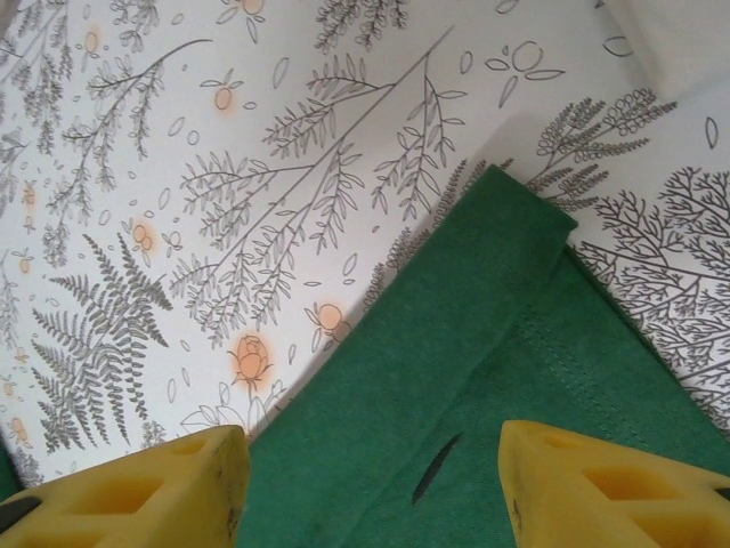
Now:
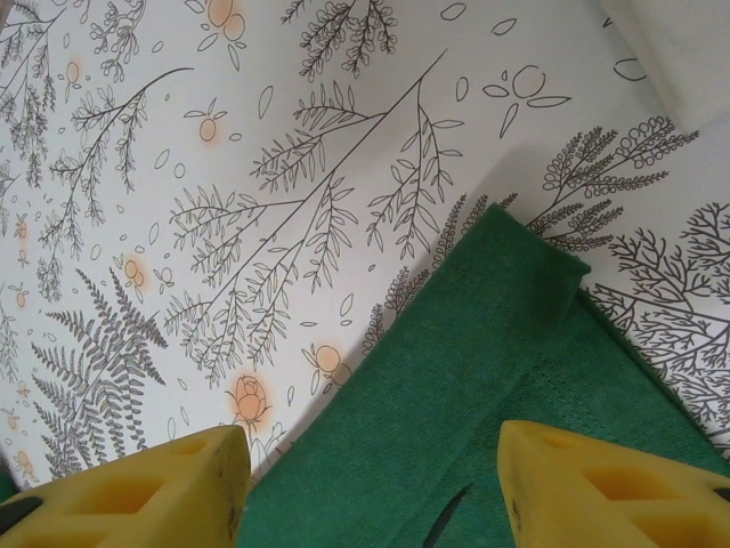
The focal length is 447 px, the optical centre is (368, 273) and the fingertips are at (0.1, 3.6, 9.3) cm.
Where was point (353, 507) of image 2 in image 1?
[348, 456]
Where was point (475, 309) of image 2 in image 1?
[471, 262]
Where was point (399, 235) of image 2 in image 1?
[403, 198]
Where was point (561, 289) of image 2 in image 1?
[550, 241]
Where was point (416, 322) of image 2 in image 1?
[417, 274]
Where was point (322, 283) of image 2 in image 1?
[327, 244]
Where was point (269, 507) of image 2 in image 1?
[267, 459]
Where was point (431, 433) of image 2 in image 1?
[426, 382]
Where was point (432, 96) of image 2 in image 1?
[438, 68]
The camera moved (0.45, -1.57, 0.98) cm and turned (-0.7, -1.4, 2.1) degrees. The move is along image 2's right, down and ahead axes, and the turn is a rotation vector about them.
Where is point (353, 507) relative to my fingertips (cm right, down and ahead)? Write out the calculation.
Match in image 1: (348, 456)
Lens distortion: small
Without the rotation = (348, 456) rotated by (0.7, 1.4, -2.1) degrees = (366, 450)
Shift in y = 450 - 507 = -57 px
Pixels from centre = 450 - 273 = 177 px
Depth = (focal length * move down - pixels from centre * move ahead) / shift = (447 * (-1.57) - 177 * 0.98) / (-57) = (-701.79 - 173.46) / (-57) = -875.25 / (-57) = 15.4 cm
Right of the camera = (x - centre x) * depth / focal length = (353 - 368) * 15.4 / 447 = -0.5 cm
Down from the camera = (y - centre y) * depth / focal length = (507 - 273) * 15.4 / 447 = 8.1 cm
From the fingertips = (right, down, depth) - fingertips = (-0.5, 8.1, 15.4) - (0.1, 3.6, 9.3) = (-0.6, 4.5, 6.1) cm
Would closing now pinch that exact spot? no
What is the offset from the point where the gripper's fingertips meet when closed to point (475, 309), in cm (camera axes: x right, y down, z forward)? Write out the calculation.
Match in image 1: (471, 262)
Lens distortion: small
Without the rotation = (471, 262) rotated by (0.7, 1.4, -2.1) degrees = (482, 252)
Shift in y = 252 - 309 = -57 px
Pixels from centre = 252 - 273 = -21 px
Depth = (focal length * move down - pixels from centre * move ahead) / shift = (447 * (-1.57) - (-21) * 0.98) / (-57) = (-701.79 - (-20.58)) / (-57) = -681.21 / (-57) = 12.0 cm
Right of the camera = (x - centre x) * depth / focal length = (475 - 368) * 12.0 / 447 = 2.9 cm
Down from the camera = (y - centre y) * depth / focal length = (309 - 273) * 12.0 / 447 = 1.0 cm
From the fingertips = (right, down, depth) - fingertips = (2.9, 1.0, 12.0) - (0.1, 3.6, 9.3) = (2.8, -2.6, 2.7) cm
Would closing now pinch that exact spot? no
